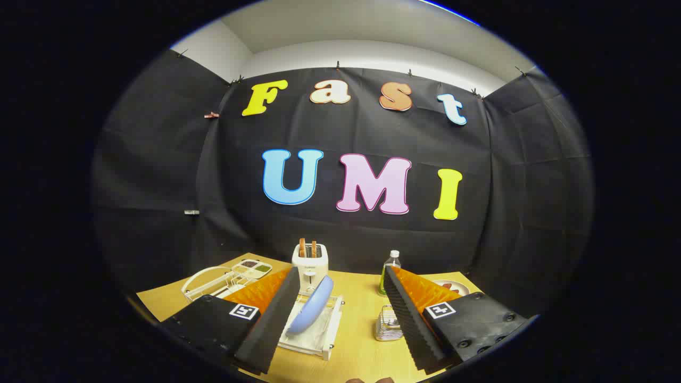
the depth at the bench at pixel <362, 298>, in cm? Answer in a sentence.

That's 51.5 cm.

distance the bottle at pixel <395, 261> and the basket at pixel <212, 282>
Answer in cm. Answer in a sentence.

It's about 59.5 cm.

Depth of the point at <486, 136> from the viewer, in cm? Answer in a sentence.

Its depth is about 79.0 cm.

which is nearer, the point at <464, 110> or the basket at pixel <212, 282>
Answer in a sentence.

The basket at pixel <212, 282> is nearer.

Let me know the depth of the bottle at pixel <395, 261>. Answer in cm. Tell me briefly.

Estimated at 51.7 cm.

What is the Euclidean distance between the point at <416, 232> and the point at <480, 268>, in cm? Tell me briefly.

Just about 59.2 cm.

